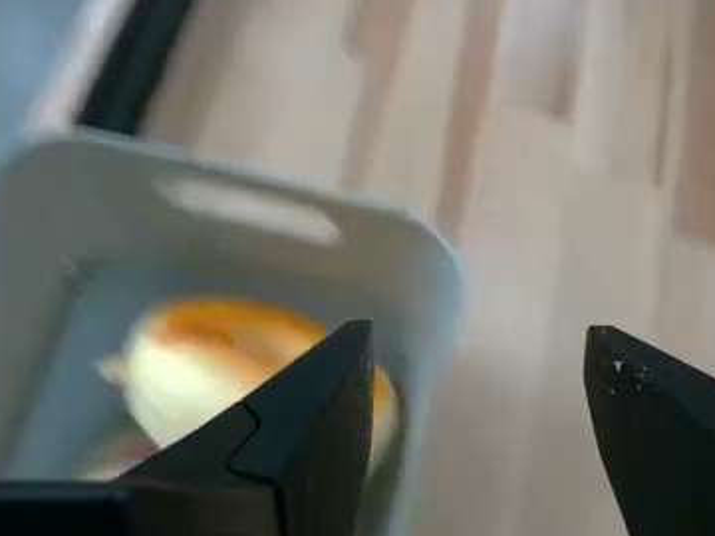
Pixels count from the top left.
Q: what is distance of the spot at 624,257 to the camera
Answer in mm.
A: around 300 millimeters
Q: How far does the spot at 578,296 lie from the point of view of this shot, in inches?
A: around 11.5 inches
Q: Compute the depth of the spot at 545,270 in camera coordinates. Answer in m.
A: around 0.298 meters
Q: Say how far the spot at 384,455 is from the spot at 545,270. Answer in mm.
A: around 124 millimeters
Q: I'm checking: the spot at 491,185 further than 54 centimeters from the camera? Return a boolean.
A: false
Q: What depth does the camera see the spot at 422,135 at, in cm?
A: around 32.3 centimeters
